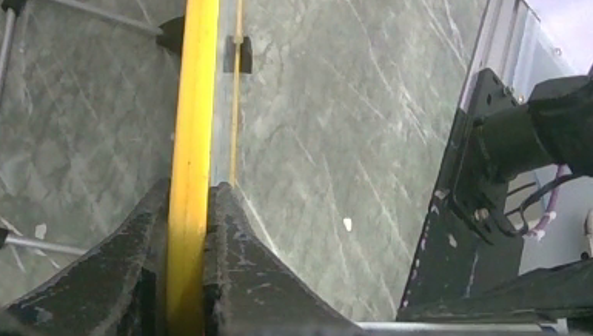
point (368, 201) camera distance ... 54.0 cm.
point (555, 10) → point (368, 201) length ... 47.8 cm.
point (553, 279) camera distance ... 26.5 cm.
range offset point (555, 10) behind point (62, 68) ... 48.9 cm.
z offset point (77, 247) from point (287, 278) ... 25.8 cm.
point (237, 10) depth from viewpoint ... 48.6 cm.
